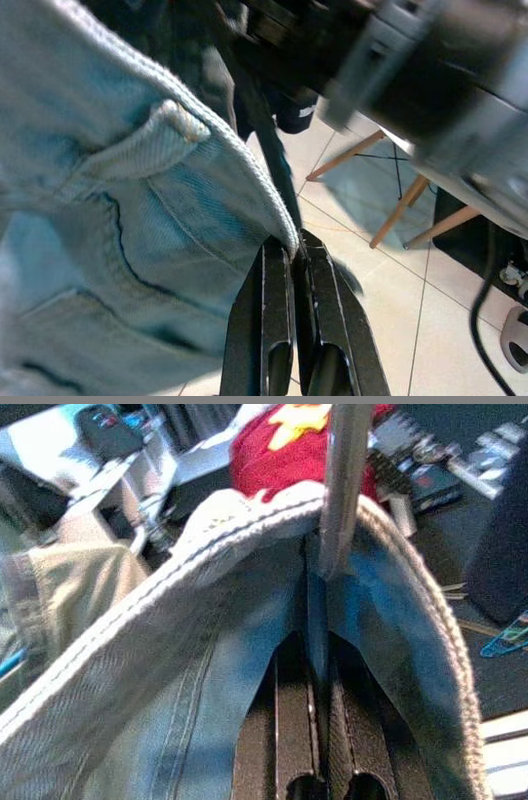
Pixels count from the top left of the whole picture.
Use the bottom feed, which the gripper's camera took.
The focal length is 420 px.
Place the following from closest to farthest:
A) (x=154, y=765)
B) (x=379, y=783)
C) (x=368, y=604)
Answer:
(x=379, y=783), (x=368, y=604), (x=154, y=765)

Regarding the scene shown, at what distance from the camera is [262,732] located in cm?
7.3

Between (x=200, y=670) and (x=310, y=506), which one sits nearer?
(x=310, y=506)

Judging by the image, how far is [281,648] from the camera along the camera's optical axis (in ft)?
0.28

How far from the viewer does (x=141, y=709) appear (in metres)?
0.11

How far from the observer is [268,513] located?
67 mm

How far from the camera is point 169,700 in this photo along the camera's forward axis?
0.11 meters

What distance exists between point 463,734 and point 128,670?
0.230ft

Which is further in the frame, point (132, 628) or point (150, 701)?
point (150, 701)

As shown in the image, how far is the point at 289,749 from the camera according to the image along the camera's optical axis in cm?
6.9

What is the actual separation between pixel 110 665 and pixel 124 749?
5.9 centimetres

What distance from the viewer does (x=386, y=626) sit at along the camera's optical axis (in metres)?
0.09

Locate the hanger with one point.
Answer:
(343, 450)

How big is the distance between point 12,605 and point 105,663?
10.46 inches

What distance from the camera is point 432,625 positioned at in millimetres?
81

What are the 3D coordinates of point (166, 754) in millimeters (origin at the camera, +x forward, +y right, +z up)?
(117, -27, -42)

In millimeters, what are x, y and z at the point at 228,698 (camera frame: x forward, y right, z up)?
(116, -10, -26)
